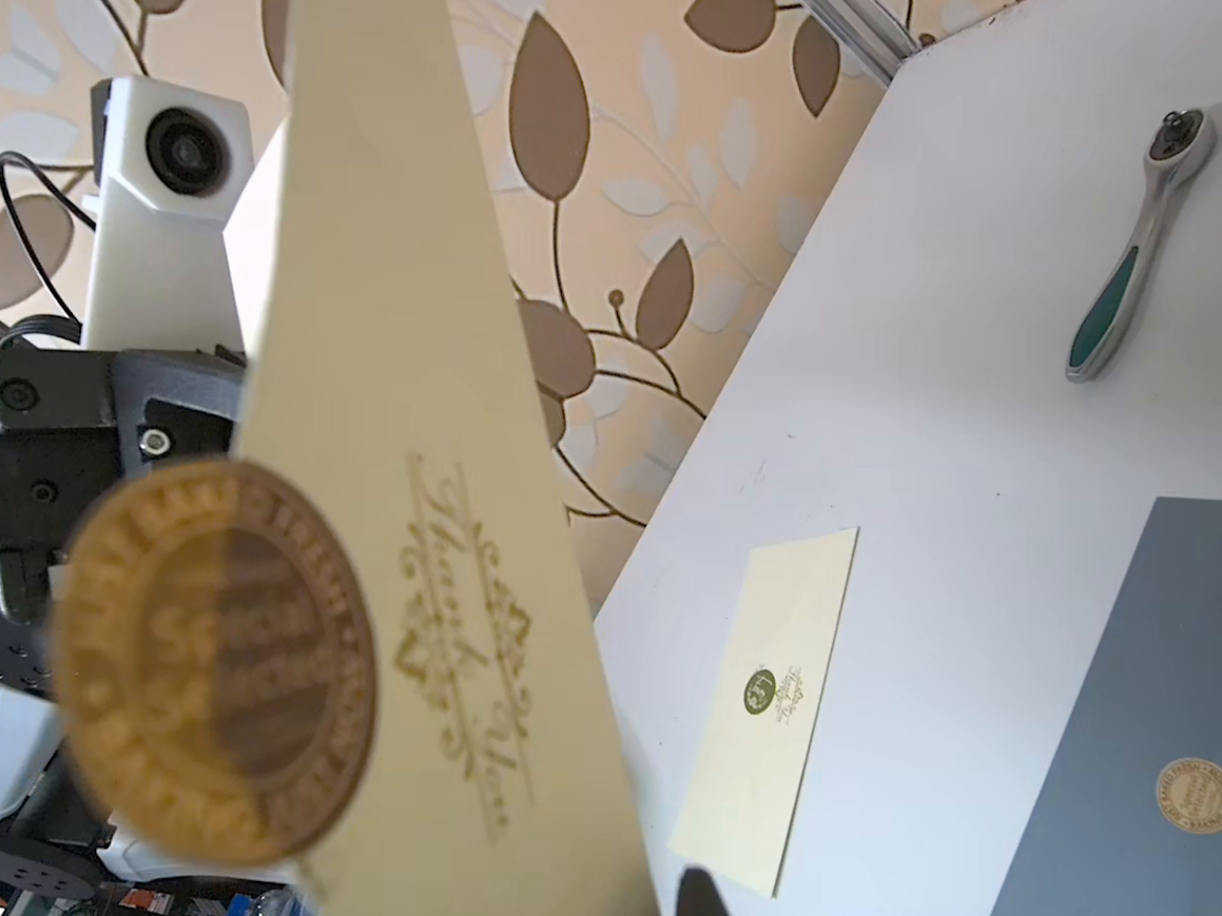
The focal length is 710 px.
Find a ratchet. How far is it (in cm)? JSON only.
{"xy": [1186, 138], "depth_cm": 37.0}
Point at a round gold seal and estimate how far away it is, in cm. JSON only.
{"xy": [1193, 787], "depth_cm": 25.8}
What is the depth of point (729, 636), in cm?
54.9
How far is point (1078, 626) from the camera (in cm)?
32.0
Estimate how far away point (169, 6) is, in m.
0.573
